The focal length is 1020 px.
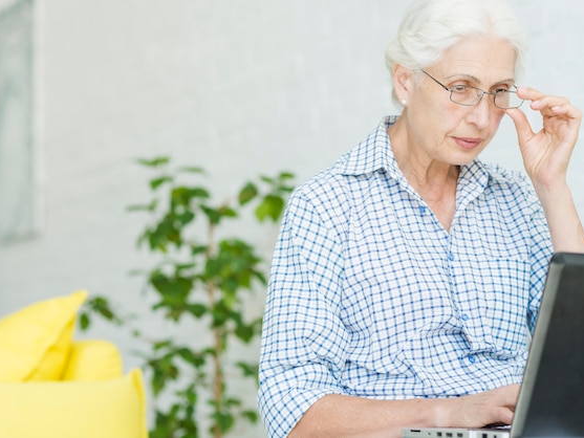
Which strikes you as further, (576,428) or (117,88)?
(117,88)

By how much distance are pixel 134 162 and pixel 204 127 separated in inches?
20.1

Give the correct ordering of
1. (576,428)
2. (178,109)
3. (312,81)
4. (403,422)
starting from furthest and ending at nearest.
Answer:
(178,109), (312,81), (403,422), (576,428)

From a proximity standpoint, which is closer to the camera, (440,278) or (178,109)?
(440,278)

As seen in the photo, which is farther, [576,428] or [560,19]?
[560,19]

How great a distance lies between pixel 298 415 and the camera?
62.1 inches

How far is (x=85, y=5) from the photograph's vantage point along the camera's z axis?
14.4 ft

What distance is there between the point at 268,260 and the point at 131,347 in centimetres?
105

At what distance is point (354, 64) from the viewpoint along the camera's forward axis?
3.00 metres

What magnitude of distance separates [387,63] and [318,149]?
1233 millimetres

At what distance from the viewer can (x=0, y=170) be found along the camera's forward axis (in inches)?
195

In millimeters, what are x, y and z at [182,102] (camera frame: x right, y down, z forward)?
(-403, -432, 3768)

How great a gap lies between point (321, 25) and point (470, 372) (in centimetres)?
165

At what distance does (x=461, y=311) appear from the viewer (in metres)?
1.78

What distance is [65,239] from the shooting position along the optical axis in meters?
4.50

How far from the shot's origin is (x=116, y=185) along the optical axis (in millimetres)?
4135

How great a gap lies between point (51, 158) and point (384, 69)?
227 cm

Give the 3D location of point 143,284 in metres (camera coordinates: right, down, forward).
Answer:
(-0.57, 0.25, 3.93)

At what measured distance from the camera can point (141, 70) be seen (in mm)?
4016

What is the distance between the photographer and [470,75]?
1743 mm

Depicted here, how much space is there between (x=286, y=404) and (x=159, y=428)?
5.08 ft

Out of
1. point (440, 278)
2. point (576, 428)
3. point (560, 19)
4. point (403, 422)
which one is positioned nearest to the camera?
point (576, 428)

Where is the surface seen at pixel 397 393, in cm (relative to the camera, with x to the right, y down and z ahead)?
(18, 29, 171)
